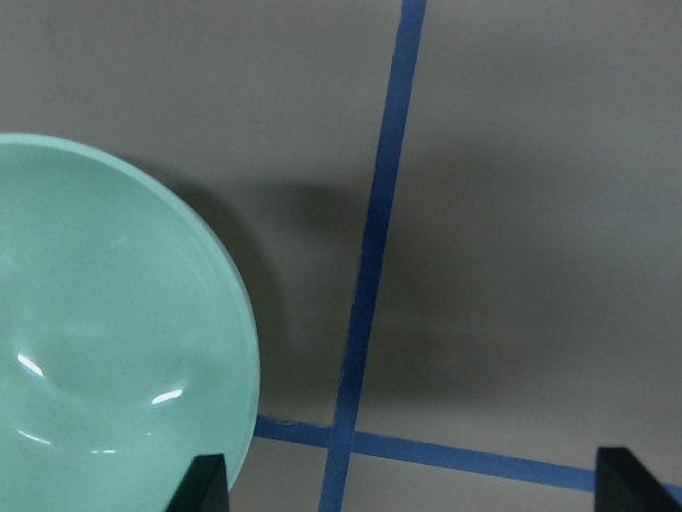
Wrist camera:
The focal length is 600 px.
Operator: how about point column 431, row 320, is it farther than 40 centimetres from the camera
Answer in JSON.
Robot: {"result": false}
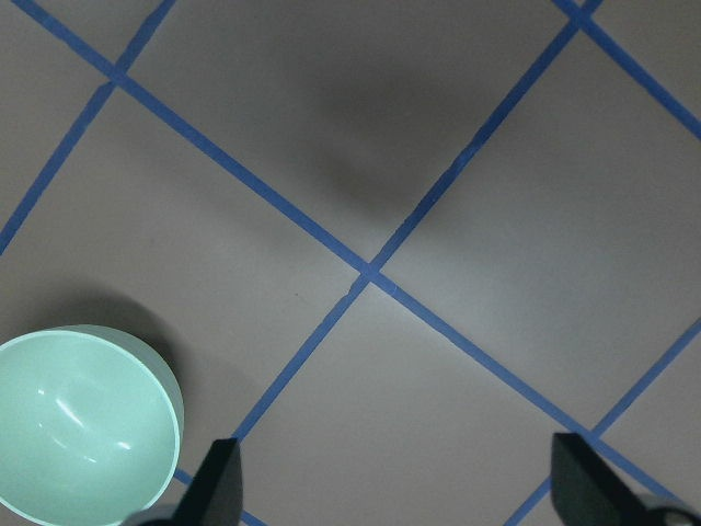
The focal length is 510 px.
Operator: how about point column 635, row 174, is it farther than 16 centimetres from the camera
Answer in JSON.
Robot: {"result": true}
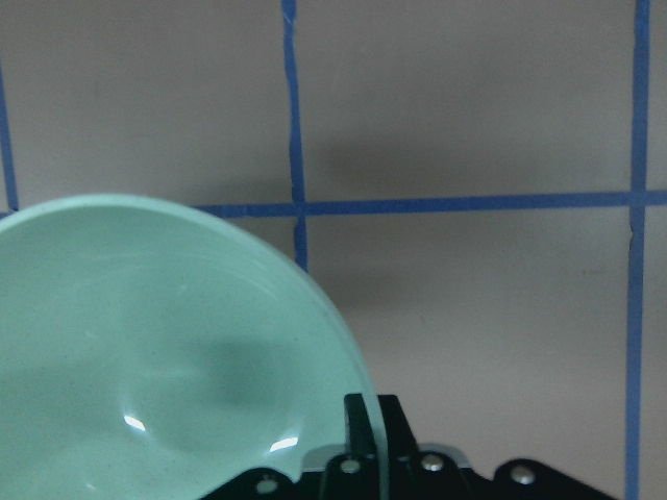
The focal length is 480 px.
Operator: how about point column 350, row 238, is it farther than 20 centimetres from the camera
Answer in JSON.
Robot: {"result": true}
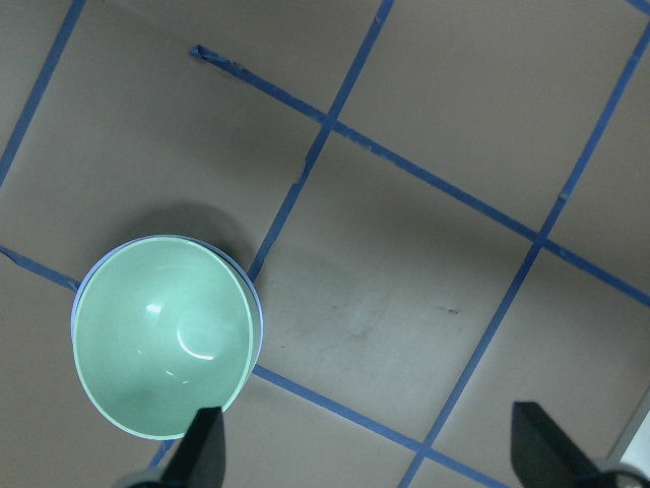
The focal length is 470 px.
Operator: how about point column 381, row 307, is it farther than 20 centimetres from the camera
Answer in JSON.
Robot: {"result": true}
